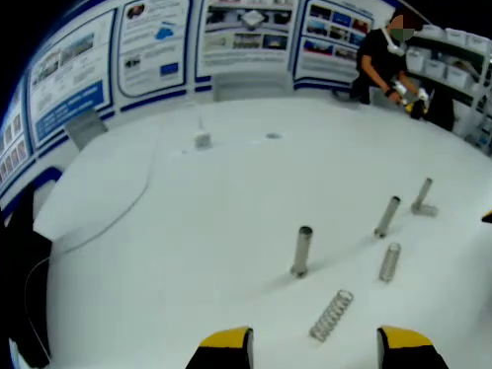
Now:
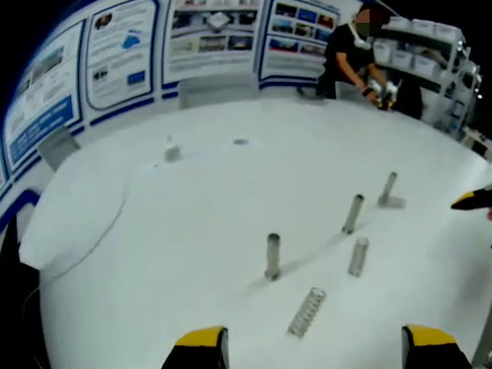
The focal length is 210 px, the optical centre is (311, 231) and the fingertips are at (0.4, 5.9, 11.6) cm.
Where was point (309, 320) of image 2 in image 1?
[332, 324]
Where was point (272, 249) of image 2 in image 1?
[302, 243]
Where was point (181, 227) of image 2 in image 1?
[205, 214]
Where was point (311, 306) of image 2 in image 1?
[337, 309]
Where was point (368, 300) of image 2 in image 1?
[395, 308]
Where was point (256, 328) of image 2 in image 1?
[278, 326]
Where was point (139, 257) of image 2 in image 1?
[159, 240]
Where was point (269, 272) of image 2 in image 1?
[295, 269]
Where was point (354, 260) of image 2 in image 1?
[385, 265]
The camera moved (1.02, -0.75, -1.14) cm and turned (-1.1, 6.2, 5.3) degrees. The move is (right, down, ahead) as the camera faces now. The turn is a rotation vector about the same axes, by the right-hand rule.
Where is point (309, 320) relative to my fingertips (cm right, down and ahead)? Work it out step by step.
In image 1: (332, 324)
Lens distortion: small
Without the rotation = (332, 324) rotated by (1.1, -6.2, -5.3) degrees = (317, 317)
Parallax in x = 317 - 309 = 8 px, too small to triangulate
Depth ~ 18.9 cm
Right of the camera ~ -0.2 cm
Down from the camera ~ 8.6 cm
From the fingertips = (right, down, depth) - fingertips = (-0.2, 8.6, 18.9) - (0.4, 5.9, 11.6) = (-0.6, 2.7, 7.3) cm
Between the fingers? no
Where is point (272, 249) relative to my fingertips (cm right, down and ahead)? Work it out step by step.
In image 1: (302, 243)
Lens distortion: small
Without the rotation = (302, 243) rotated by (1.1, -6.2, -5.3) degrees = (280, 241)
Parallax in x = 280 - 272 = 8 px, too small to triangulate
Depth ~ 18.1 cm
Right of the camera = (x - centre x) * depth / focal length = (272 - 311) * 18.1 / 210 = -3.4 cm
Down from the camera = (y - centre y) * depth / focal length = (249 - 231) * 18.1 / 210 = 1.6 cm
From the fingertips = (right, down, depth) - fingertips = (-3.4, 1.6, 18.1) - (0.4, 5.9, 11.6) = (-3.8, -4.3, 6.5) cm
Between the fingers? no
